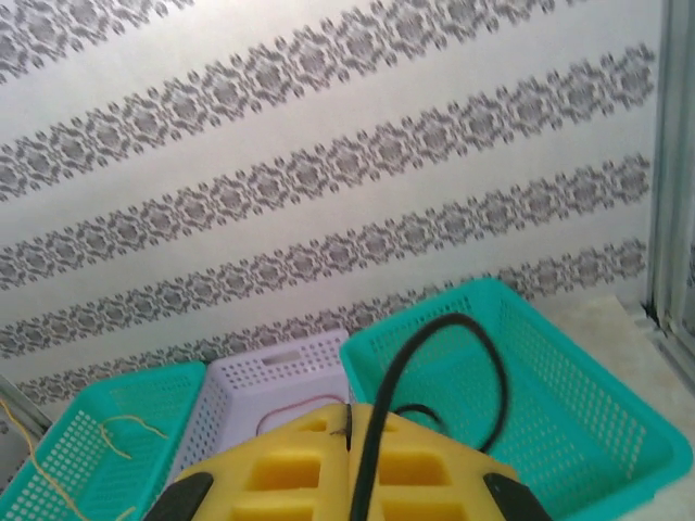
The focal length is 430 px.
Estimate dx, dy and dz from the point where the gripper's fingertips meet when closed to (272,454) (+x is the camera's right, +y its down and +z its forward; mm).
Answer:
(-13, -4, -22)

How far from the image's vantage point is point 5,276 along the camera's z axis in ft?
2.322

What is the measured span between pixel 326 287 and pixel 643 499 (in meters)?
0.470

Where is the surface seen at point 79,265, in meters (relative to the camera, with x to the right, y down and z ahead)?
(-0.438, 0.000, 0.691)

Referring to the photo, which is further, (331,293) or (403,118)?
(331,293)

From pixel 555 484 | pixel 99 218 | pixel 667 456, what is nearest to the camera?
pixel 667 456

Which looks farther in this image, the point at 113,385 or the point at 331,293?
the point at 113,385

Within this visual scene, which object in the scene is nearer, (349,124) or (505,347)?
(349,124)

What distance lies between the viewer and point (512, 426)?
0.551 meters

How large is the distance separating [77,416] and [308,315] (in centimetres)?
43.4

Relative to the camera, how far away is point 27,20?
0.501m

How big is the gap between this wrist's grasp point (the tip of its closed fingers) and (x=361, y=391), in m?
0.475

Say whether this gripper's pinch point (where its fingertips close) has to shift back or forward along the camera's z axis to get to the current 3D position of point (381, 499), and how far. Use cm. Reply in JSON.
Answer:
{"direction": "back", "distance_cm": 3.5}

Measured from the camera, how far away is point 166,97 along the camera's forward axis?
0.542m

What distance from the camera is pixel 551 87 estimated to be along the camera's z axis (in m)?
0.511

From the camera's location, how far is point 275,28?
0.495m

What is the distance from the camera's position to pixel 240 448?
0.237ft

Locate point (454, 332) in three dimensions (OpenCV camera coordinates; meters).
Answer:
(0.166, 0.105, 0.664)

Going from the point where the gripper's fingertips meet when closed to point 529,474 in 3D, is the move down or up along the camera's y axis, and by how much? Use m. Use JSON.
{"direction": "down", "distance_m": 0.210}

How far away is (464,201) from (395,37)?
232mm

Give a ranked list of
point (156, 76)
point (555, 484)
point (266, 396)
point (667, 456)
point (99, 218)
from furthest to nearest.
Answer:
point (266, 396) → point (99, 218) → point (156, 76) → point (555, 484) → point (667, 456)

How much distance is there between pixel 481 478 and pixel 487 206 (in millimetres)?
580

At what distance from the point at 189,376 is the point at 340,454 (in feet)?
2.345

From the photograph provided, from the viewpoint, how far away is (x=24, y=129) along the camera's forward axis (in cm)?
57.2

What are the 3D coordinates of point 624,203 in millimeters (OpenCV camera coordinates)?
(385, -86, 587)

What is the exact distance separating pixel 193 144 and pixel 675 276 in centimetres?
70.5

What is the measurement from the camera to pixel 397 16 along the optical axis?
482 millimetres
